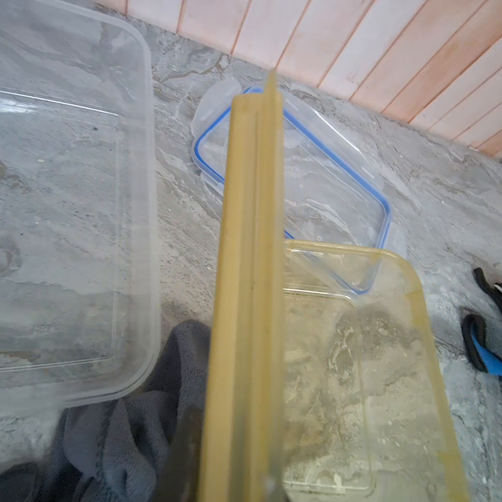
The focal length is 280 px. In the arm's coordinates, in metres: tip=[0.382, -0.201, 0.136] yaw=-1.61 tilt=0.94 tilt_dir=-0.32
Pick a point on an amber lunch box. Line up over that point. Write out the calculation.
Amber lunch box: pixel (357, 369)
Where the gripper would land: (160, 404)
Offset right in the image ≈ 0.182 m
Offset up in the image ≈ 0.024 m
Image right, in the arm's axes = (cos(yaw), sin(yaw)) = (cos(-1.61), sin(-1.61)) = (-0.039, -0.999)
Image up, in the arm's axes = (-sin(yaw), cos(yaw)) = (0.999, -0.039)
Move = offset right * image right + offset up * image up = 0.182 * (-0.039, -0.999) + 0.024 * (0.999, -0.039) = (0.017, -0.183) m
Goal = tip + move = (0.382, -0.201) + (0.017, -0.183) = (0.399, -0.384) m
Length of the move = sqrt(0.017^2 + (-0.183)^2) = 0.184 m
Lined up before moving (within 0.02 m)? 0.184 >= 0.02, so no
